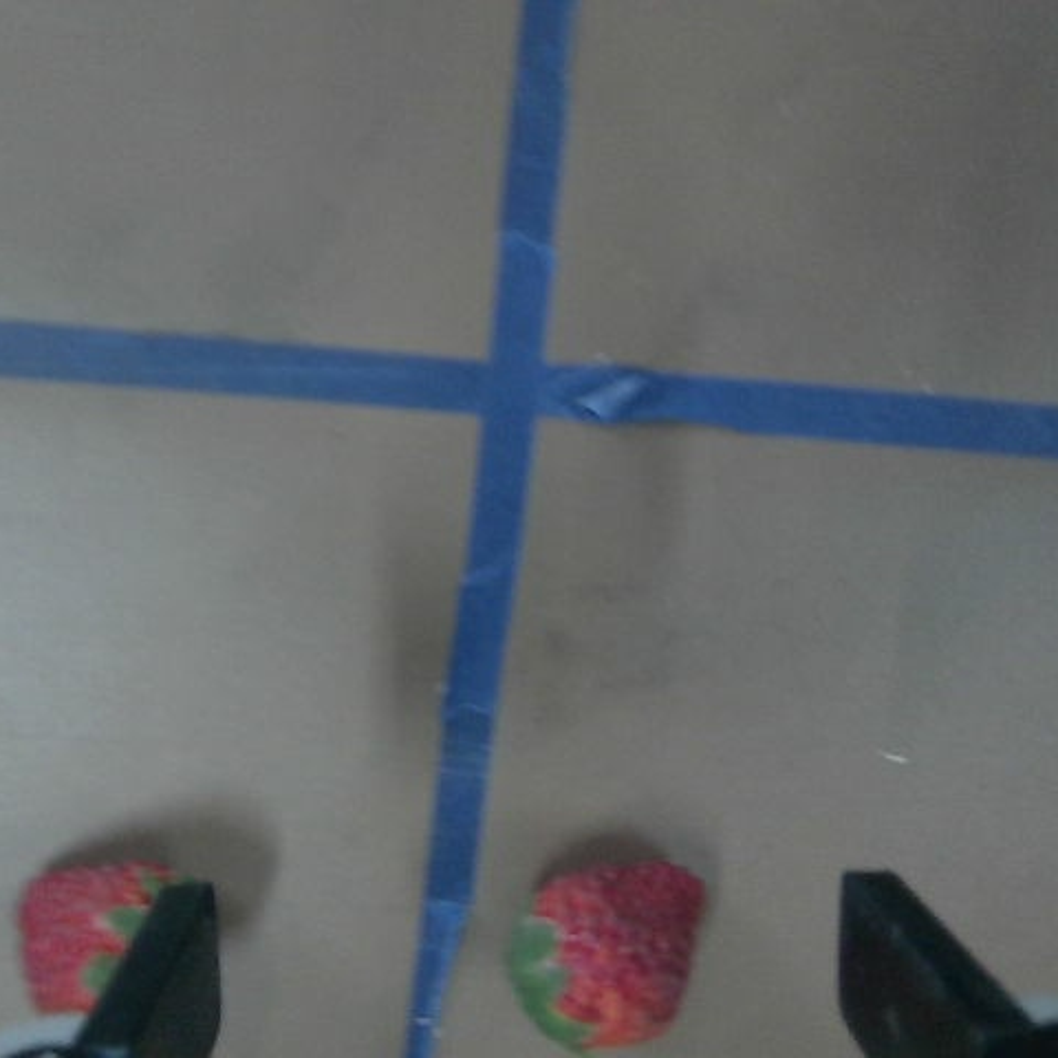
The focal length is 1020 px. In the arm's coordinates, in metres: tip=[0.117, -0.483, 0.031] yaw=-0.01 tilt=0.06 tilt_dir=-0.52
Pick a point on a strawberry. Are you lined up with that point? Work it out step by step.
Strawberry: at (605, 942)
Spot straight below the gripper: (497, 801)
Offset right in the image ≈ 0.016 m
Offset up in the image ≈ -0.016 m
Image right, in the arm's axes = (cos(yaw), sin(yaw)) = (cos(-0.01), sin(-0.01)) = (1.000, -0.010)
Image up, in the arm's axes = (-sin(yaw), cos(yaw)) = (0.010, 1.000)
Move = offset right × image right + offset up × image up = 0.016 × (1.000, -0.010) + (-0.016) × (0.010, 1.000) = (0.016, -0.016) m
New position = tip + move = (0.117, -0.483) + (0.016, -0.016) = (0.133, -0.499) m
Distance to move = √(0.016² + (-0.016)²) = 0.023 m
Lined up (within 0.02 m)? 0.023 ≥ 0.02, so no
